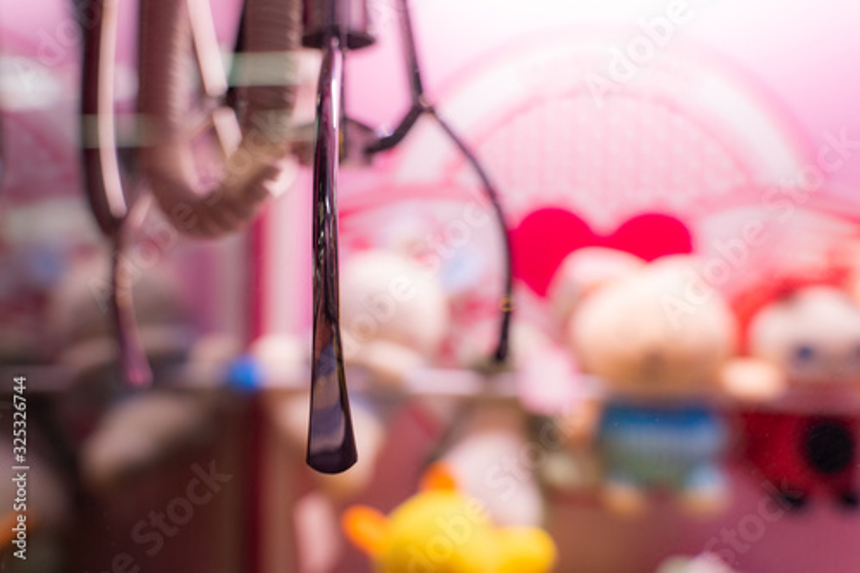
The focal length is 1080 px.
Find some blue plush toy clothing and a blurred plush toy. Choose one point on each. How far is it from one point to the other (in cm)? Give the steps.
Blue plush toy clothing: pixel (663, 444), depth ≈ 98.8 cm
Blurred plush toy: pixel (651, 372), depth ≈ 98.5 cm
Gap in the image plane ≈ 6.7 cm
Depth gap = 98.8 - 98.5 = 0.3 cm
Distance = sqrt(gap in the image plane^2 + depth gap^2) = sqrt(6.7^2 + 0.3^2) = 6.7 cm
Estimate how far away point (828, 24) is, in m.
1.071
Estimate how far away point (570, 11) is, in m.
1.116
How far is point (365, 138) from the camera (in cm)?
92.6
